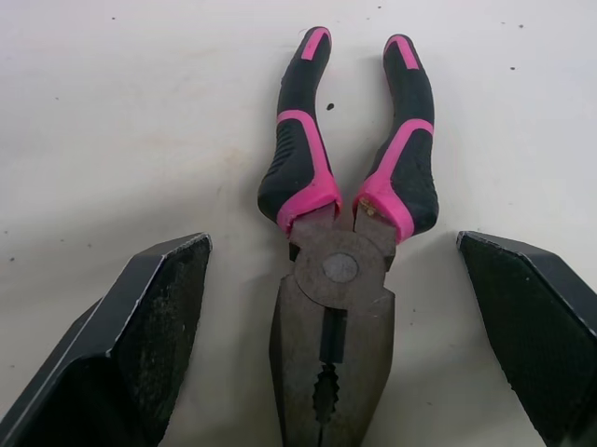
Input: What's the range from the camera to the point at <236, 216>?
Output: 10.9 centimeters.
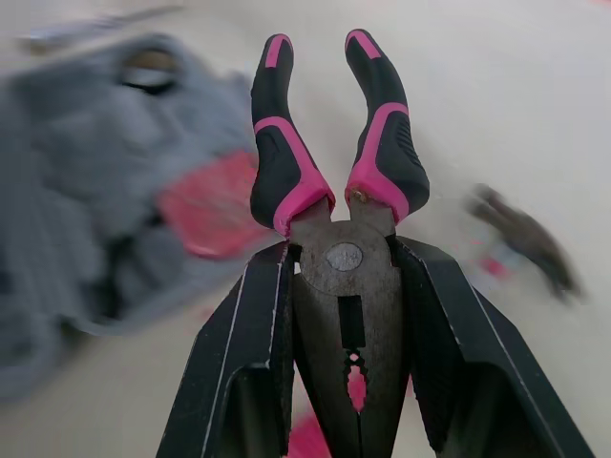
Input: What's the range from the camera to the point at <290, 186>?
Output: 9.3 centimeters.
